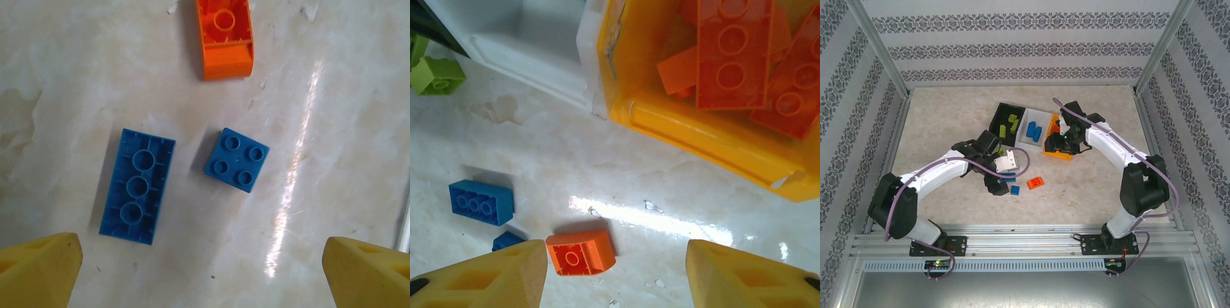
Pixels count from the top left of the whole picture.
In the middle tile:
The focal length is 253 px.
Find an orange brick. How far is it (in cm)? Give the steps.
Location: (579, 252)
Endpoints: (578, 232), (583, 275)
Apparent size = sqrt((583 - 578)**2 + (275 - 232)**2) = 43 px
True size ~ 3.7 cm
Distance = focal length * true size / apparent size = 253 * 3.7 / 43 = 21.8 cm
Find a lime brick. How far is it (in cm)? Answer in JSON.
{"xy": [436, 75], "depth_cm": 21.6}
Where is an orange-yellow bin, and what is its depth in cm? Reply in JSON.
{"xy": [712, 138], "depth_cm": 13.4}
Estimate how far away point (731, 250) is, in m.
0.081
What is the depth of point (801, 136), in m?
0.142
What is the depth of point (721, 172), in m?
0.178
